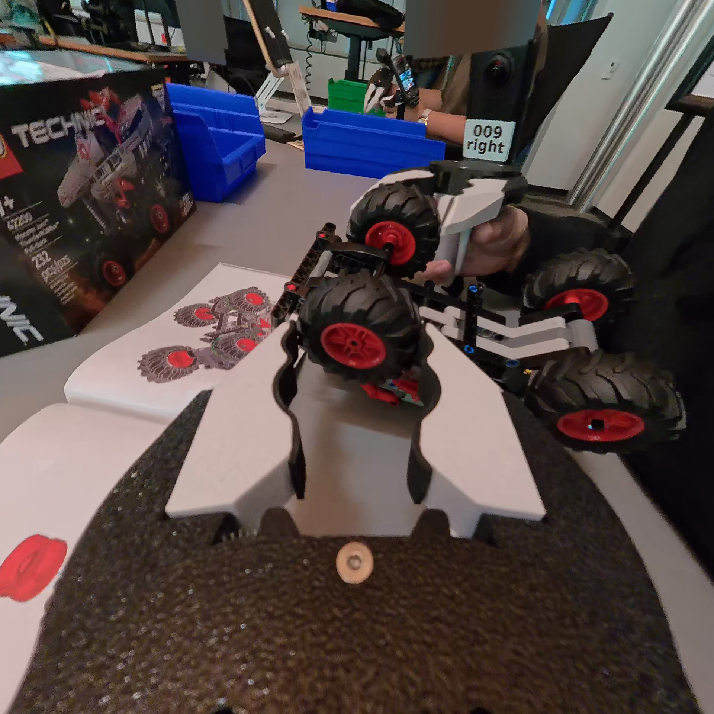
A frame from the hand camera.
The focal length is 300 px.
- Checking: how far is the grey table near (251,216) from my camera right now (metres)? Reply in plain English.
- By my estimate, the grey table near (251,216) is 0.416 m from the camera.
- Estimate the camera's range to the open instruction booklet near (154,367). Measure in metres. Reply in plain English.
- The open instruction booklet near (154,367) sits 0.196 m from the camera.
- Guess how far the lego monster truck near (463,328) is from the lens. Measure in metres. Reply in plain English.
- Seen from the camera, the lego monster truck near (463,328) lies at a depth of 0.172 m.
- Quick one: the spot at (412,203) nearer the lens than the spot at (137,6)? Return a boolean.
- true
